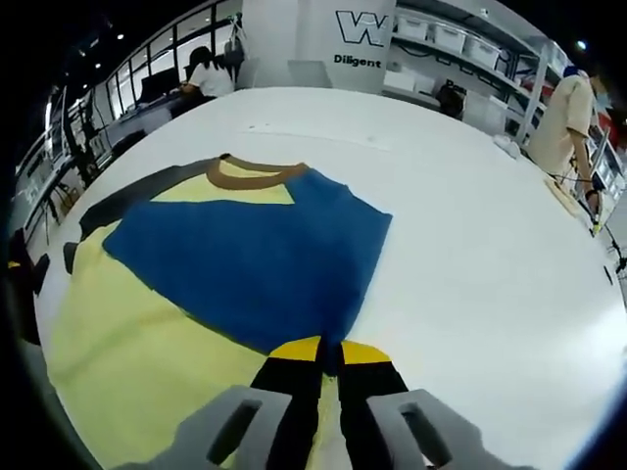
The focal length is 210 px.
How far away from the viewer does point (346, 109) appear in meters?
0.457

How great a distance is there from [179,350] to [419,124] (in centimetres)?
62.0

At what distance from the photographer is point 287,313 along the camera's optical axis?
0.408 ft

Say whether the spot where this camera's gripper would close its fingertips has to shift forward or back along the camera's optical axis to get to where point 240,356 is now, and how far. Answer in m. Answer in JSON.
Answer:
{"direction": "back", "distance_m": 0.021}

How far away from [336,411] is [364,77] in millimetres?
2613

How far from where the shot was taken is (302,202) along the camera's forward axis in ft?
0.639

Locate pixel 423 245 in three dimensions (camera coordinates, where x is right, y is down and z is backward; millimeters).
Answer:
(91, 0, -177)

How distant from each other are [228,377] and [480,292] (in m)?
0.209

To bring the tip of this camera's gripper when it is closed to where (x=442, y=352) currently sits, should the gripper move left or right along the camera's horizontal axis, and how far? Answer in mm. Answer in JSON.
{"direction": "right", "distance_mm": 72}

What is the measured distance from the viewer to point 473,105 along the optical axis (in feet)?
3.416

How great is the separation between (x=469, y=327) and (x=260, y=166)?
281 mm

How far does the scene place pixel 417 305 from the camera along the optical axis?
140mm

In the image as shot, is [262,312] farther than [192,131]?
No

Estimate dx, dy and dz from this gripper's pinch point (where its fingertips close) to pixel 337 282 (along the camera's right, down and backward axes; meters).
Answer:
(-0.003, -0.030, -0.012)

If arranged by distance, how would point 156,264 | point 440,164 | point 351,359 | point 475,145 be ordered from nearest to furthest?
1. point 351,359
2. point 156,264
3. point 440,164
4. point 475,145

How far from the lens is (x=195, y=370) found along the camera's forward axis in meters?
0.095

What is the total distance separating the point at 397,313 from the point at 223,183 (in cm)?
22.4

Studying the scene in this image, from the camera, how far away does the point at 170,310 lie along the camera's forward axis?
0.117m

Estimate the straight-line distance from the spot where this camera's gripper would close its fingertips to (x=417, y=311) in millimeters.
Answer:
58

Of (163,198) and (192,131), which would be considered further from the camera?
(192,131)

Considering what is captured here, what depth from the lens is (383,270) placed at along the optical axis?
15.8cm

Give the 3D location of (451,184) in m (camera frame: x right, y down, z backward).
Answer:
(0.184, -0.090, -0.253)

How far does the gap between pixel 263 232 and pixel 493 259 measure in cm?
23.5

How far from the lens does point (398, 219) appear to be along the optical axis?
0.195 meters

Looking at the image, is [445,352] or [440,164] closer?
[445,352]

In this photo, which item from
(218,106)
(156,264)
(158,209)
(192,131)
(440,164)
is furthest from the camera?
(218,106)

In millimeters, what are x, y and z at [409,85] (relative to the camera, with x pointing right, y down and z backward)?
(731, -1402, -1295)
